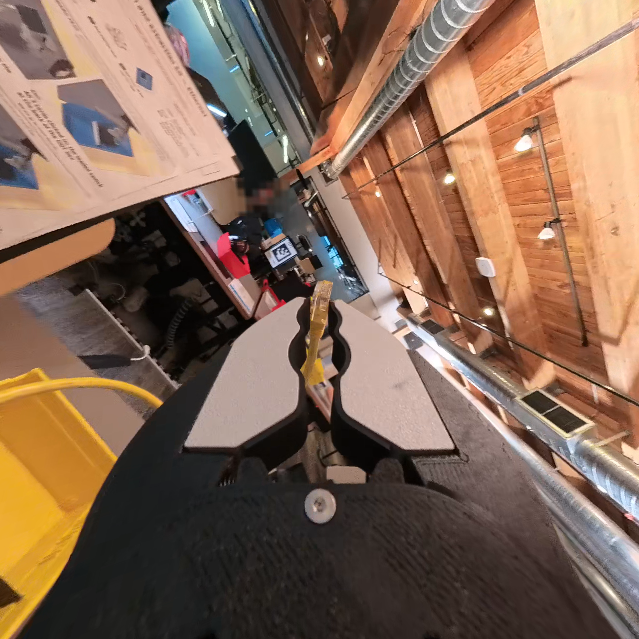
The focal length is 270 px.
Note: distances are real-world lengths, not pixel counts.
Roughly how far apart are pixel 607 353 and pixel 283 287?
9.906ft

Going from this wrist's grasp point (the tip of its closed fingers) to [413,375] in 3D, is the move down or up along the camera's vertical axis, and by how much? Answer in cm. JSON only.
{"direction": "down", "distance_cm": 2.6}

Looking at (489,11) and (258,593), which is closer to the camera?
(258,593)

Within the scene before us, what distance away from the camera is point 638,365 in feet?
7.563

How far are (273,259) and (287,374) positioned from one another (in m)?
2.562

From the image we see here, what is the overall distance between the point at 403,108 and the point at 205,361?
4128mm

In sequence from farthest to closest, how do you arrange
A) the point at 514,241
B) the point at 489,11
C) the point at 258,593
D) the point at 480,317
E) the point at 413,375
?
the point at 480,317, the point at 514,241, the point at 489,11, the point at 413,375, the point at 258,593

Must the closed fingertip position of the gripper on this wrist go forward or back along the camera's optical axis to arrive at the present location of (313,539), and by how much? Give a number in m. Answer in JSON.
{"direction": "back", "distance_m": 0.099}

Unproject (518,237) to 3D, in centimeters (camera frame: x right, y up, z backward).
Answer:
(230.4, 95.6, -311.2)

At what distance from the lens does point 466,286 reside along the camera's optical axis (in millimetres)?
4564

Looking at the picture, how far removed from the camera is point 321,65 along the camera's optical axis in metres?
4.874

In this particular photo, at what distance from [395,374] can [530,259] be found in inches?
156.03

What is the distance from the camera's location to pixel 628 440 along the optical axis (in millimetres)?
2691

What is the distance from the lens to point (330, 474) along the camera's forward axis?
3005mm

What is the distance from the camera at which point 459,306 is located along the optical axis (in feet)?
15.360

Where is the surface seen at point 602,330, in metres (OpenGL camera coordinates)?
(2.412, -0.095, -2.287)

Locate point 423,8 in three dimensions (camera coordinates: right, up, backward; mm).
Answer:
(787, 2344, -2022)

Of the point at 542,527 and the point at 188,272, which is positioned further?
the point at 188,272

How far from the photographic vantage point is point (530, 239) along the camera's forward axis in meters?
2.972

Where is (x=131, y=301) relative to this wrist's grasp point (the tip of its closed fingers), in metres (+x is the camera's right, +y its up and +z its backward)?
(-1.232, 0.111, -1.613)

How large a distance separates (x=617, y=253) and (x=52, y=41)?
9.799ft

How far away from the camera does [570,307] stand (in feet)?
9.770

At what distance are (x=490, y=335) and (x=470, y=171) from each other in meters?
3.173

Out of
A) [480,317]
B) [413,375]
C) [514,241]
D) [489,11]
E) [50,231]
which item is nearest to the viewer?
[413,375]

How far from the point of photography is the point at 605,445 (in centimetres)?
263.0

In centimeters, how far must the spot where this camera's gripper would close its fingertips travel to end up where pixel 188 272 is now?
200.0
